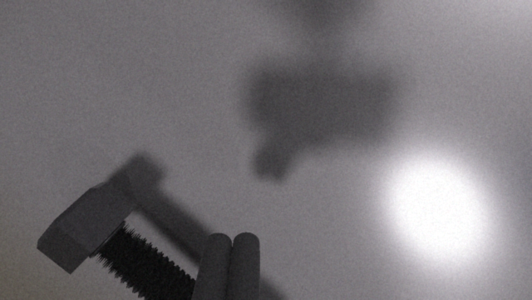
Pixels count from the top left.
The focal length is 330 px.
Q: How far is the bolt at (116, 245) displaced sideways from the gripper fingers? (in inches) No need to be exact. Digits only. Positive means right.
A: -2
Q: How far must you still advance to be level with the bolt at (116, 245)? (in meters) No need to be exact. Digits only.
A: 0.02
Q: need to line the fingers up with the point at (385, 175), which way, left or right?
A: right
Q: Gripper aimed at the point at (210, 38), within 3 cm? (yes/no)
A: No
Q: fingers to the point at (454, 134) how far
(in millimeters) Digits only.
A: 82
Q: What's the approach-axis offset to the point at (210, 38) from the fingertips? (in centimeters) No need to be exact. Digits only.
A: 3
